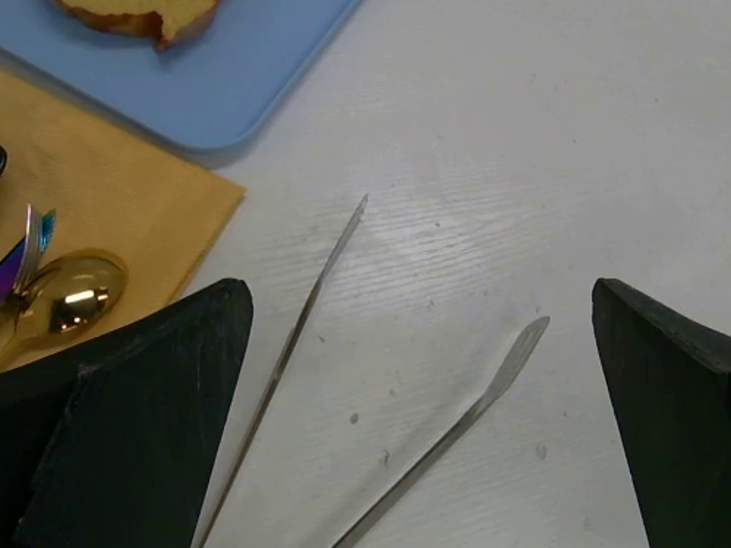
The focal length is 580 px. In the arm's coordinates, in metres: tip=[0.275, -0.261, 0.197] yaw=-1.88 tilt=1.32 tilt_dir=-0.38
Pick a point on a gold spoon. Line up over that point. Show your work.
Gold spoon: at (81, 284)
Going straight down, the gripper lands at: (352, 393)
Offset right in the picture ≈ -0.144 m
Offset up in the picture ≈ 0.050 m
Picture right, in the arm's axes = (cos(yaw), sin(yaw)) = (cos(-1.88), sin(-1.88)) = (-0.304, -0.953)
Picture up, in the arm's axes = (-sin(yaw), cos(yaw)) = (0.953, -0.304)
Move = offset right * picture right + offset up * picture up = -0.144 * (-0.304, -0.953) + 0.050 * (0.953, -0.304) = (0.091, 0.122) m
New position = tip + move = (0.275, -0.261) + (0.091, 0.122) = (0.366, -0.139) m
Length of the move = sqrt(0.091^2 + 0.122^2) = 0.152 m
Lined up already (within 0.02 m)? 0.152 >= 0.02, so no
